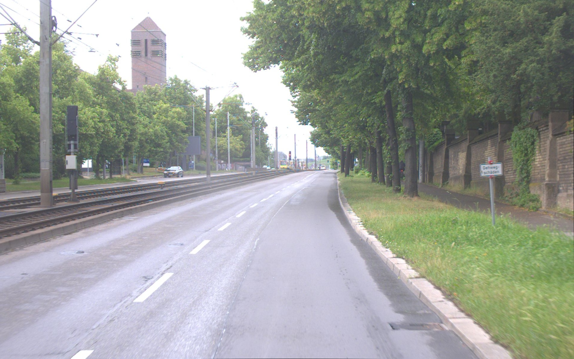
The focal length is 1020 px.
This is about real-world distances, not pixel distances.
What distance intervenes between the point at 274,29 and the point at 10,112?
33393 mm

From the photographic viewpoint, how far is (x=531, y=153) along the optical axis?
31.3 meters

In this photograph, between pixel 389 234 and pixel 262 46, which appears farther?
pixel 262 46

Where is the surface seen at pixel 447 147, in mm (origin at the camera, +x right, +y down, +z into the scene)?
(9485, -1673, 59659)

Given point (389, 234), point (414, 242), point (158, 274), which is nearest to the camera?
point (158, 274)

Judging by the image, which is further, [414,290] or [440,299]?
[414,290]

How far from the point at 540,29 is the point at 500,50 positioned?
1.59 metres

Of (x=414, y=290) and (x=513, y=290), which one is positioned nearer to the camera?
(x=513, y=290)

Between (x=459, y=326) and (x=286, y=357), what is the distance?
1.97 metres

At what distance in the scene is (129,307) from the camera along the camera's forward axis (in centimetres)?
1112

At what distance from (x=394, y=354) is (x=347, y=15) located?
27042 mm

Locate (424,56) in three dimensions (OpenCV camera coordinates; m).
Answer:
(4.32, -3.68, 31.89)

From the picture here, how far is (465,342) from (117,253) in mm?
9692

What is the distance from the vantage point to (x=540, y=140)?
30.6 meters

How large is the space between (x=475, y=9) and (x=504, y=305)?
23.5 metres

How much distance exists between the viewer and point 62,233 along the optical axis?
67.5 ft

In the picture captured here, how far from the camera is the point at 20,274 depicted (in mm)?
14062

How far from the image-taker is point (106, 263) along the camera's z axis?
51.2 ft

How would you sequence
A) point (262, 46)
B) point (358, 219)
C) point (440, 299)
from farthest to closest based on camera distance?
point (262, 46)
point (358, 219)
point (440, 299)

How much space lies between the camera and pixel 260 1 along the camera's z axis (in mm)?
42198

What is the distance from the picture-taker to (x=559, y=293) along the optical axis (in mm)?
9647

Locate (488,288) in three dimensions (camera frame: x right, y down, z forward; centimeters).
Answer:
(208, 115, 1051)

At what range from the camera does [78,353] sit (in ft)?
27.3
